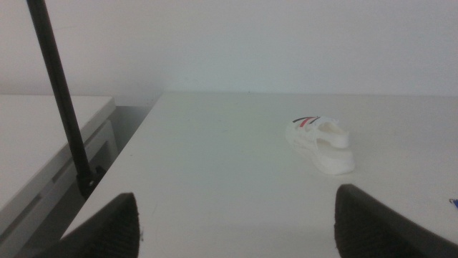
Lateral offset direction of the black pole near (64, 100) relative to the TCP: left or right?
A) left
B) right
A) left

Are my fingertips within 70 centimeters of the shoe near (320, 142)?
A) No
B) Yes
B) Yes

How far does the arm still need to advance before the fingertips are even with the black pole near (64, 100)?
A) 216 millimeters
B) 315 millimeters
B) 315 millimeters

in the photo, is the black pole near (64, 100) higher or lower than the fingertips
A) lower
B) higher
B) higher

